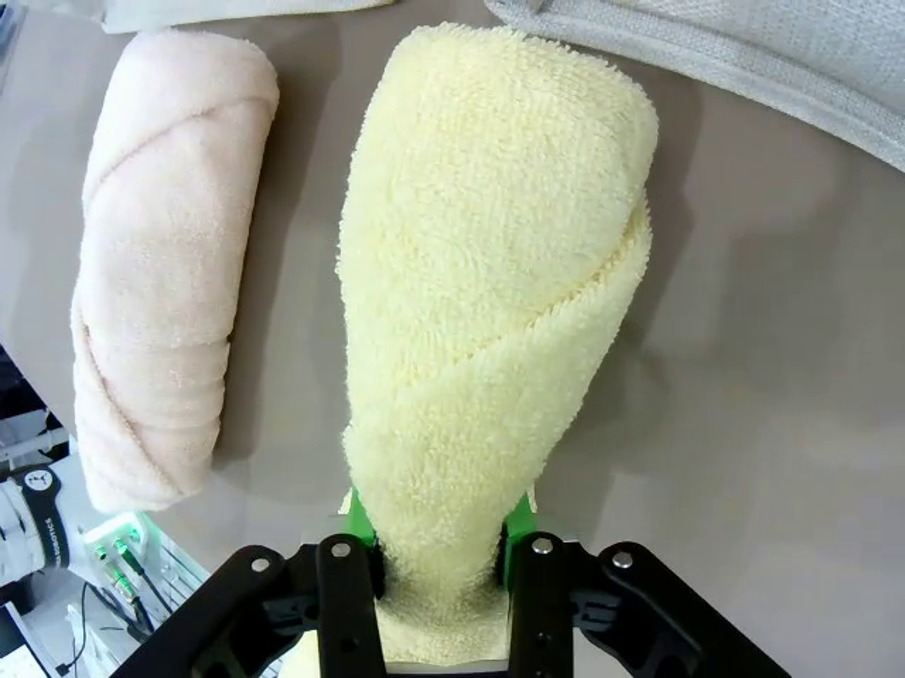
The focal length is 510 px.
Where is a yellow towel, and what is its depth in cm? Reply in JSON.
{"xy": [495, 233], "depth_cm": 9.2}
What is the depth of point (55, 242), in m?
0.31
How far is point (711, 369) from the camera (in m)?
0.15
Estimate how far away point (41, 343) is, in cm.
34.6
